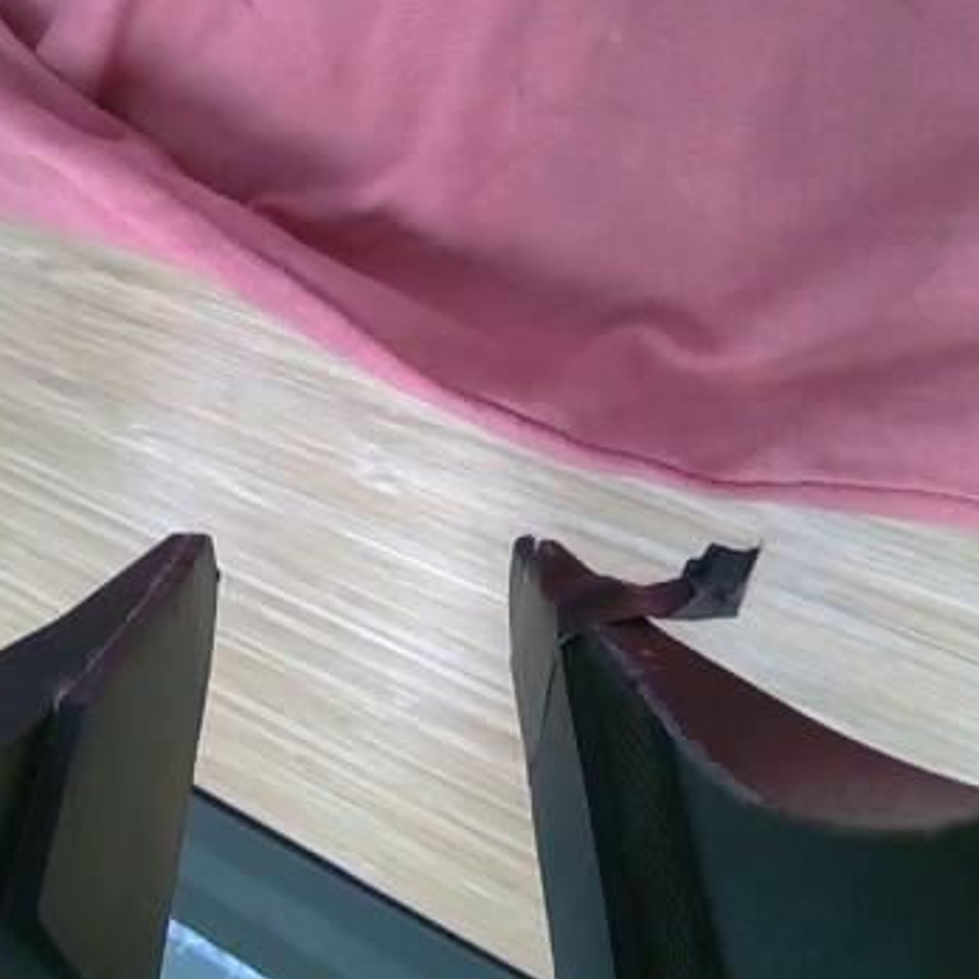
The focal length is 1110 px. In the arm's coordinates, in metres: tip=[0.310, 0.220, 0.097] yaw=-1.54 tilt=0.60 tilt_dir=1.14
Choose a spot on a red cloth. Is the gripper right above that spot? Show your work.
Red cloth: at (746, 122)
Spot straight below the gripper: (594, 302)
Gap right in the image: about 0.021 m
Gap up in the image: about 0.039 m
Image right, in the arm's axes = (cos(yaw), sin(yaw)) = (cos(-1.54), sin(-1.54)) = (0.031, -1.000)
Image up, in the arm's axes = (-sin(yaw), cos(yaw)) = (1.000, 0.031)
Move = gap right * image right + gap up * image up = 0.021 * (0.031, -1.000) + 0.039 * (1.000, 0.031) = (0.040, -0.020) m
New position = tip + move = (0.310, 0.220) + (0.040, -0.020) = (0.350, 0.200) m
Distance to move = sqrt(0.040^2 + (-0.020)^2) = 0.045 m
Lined up (within 0.02 m)? 0.045 >= 0.02, so no
